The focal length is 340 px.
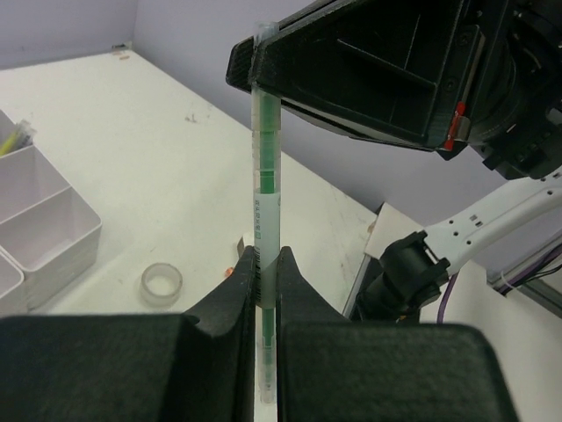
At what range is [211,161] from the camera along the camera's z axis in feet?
2.11

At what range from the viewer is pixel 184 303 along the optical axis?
1.411 ft

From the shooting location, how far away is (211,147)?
2.205 feet

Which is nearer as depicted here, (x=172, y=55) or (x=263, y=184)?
(x=263, y=184)

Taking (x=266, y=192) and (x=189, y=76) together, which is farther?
(x=189, y=76)

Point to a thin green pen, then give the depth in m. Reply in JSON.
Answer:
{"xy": [266, 175], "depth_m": 0.128}

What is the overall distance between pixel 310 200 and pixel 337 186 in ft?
0.49

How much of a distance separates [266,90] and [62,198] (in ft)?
1.15

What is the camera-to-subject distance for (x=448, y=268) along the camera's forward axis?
17.00 inches

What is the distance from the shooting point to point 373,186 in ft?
2.55

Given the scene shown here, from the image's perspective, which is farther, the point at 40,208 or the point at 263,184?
the point at 40,208

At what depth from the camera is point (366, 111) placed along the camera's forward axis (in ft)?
0.43

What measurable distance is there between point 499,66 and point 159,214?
456 millimetres

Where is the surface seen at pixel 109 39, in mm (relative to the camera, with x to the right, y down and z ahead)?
(-407, -400, 777)

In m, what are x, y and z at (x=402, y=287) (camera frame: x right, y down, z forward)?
(0.153, 0.097, 0.450)

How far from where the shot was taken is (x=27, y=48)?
24.75 inches

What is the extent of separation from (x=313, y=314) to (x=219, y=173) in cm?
57.3

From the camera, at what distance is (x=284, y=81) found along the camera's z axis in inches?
4.15
